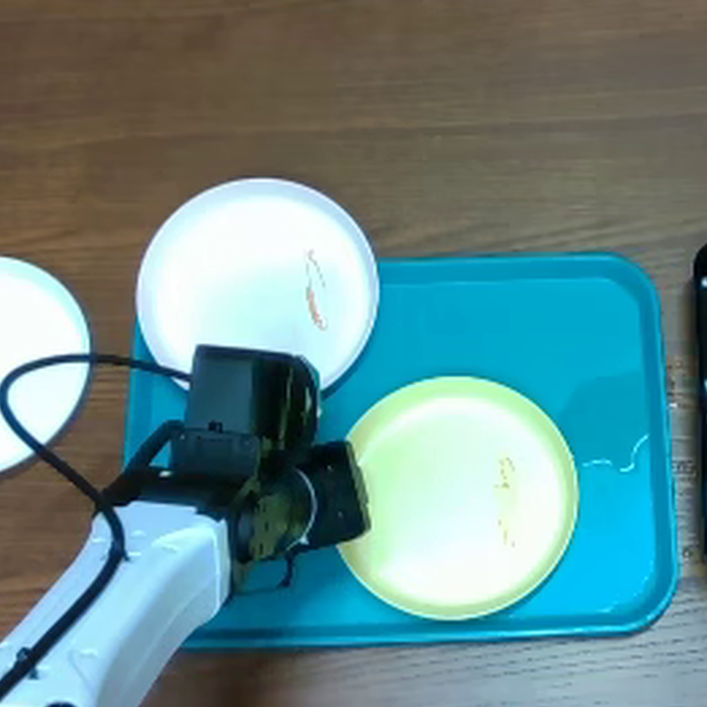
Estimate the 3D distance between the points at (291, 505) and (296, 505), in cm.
0.8
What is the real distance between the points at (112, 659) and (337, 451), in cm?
32.2
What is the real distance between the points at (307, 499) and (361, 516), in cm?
4.0
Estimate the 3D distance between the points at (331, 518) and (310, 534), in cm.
1.8
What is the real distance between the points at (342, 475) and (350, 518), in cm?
2.9
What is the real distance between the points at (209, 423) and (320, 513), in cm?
13.2
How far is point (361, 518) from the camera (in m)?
0.809
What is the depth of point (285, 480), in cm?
77.0
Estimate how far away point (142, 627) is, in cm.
53.9
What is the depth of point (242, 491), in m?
0.652
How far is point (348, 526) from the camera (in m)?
0.811
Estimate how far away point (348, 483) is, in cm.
81.2
